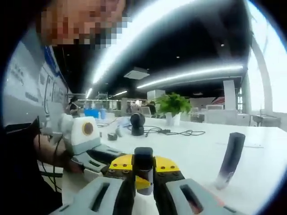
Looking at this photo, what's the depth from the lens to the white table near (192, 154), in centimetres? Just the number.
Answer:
30.2
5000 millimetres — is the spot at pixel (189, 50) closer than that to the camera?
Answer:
yes
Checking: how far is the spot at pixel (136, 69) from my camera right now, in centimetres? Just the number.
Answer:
353.7
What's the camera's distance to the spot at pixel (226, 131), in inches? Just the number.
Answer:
21.6
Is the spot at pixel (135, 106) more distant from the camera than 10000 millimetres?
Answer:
no
